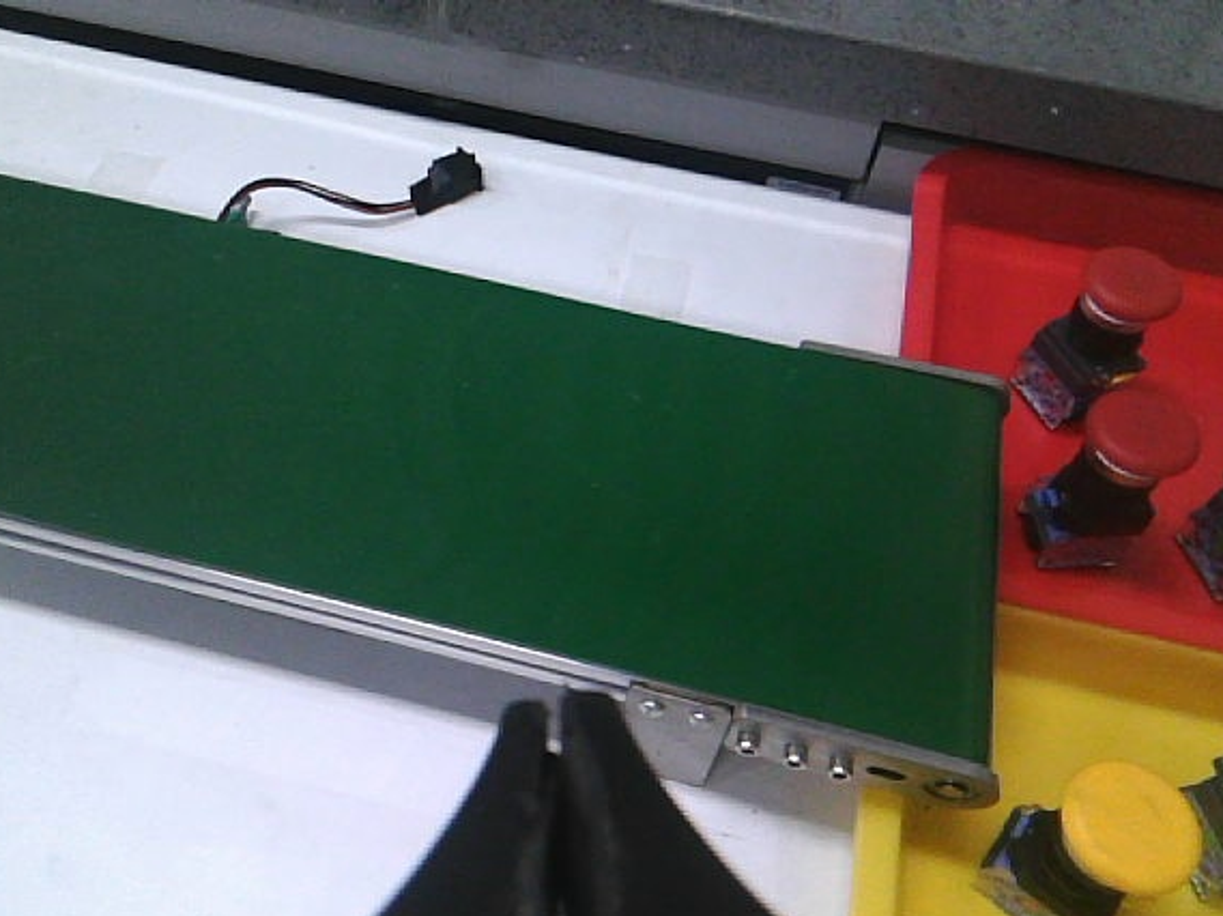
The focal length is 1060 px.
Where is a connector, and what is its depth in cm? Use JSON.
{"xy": [454, 177], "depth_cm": 54.1}
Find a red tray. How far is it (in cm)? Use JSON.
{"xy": [1009, 226], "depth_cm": 53.4}
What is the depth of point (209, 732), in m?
0.39
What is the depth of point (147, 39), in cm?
60.4
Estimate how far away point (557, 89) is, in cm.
55.7
